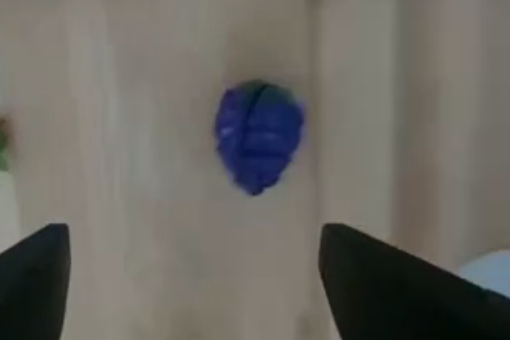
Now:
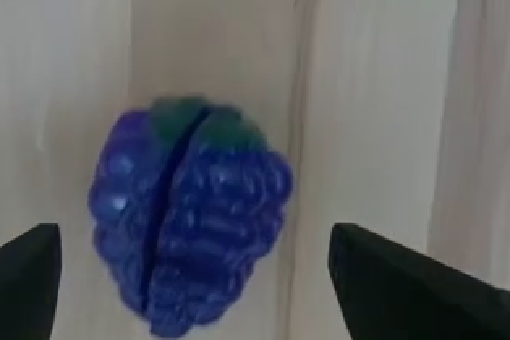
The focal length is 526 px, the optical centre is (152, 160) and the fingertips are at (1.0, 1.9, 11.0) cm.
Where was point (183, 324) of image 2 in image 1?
[260, 186]
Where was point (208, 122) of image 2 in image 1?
[265, 91]
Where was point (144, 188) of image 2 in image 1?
[238, 123]
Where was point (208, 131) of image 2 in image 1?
[264, 96]
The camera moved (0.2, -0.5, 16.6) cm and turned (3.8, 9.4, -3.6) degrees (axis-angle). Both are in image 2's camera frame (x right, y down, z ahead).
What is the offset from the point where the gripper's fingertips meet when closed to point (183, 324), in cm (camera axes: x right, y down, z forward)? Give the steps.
Same point in image 1: (260, 186)
Lens distortion: small
Without the rotation = (260, 186) rotated by (-3.8, -9.4, 3.6) degrees = (170, 224)
Parallax in y = 224 - 324 = -100 px
Pixels from centre = 224 - 160 = 64 px
Depth = (focal length × move down - pixels from centre × move ahead) / parallax = (526 × (-0.5) - 64 × 16.6) / (-100) = (-263 - 1062.4) / (-100) = -1325.4 / (-100) = 13.3 cm
Right of the camera = (x - centre x) × depth / focal length = (183 - 152) × 13.3 / 526 = 0.8 cm
Down from the camera = (y - centre y) × depth / focal length = (324 - 160) × 13.3 / 526 = 4.1 cm
Offset = (right, down, depth) - fingertips = (0.8, 4.1, 13.3) - (1.0, 1.9, 11.0) = (-0.2, 2.2, 2.3) cm
Would closing now pinch that exact spot? no
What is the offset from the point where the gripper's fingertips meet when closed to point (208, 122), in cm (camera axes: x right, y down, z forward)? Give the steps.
Same point in image 1: (265, 91)
Lens distortion: small, but there's too little parallax to triangulate reliably
Estimated depth ≈ 12.5 cm
Right of the camera = (x - centre x) × depth / focal length = (208 - 152) × 12.5 / 526 = 1.3 cm
Down from the camera = (y - centre y) × depth / focal length = (122 - 160) × 12.5 / 526 = -0.9 cm
Offset = (right, down, depth) - fingertips = (1.3, -0.9, 12.5) - (1.0, 1.9, 11.0) = (0.3, -2.8, 1.5) cm
Would closing now pinch that exact spot? no
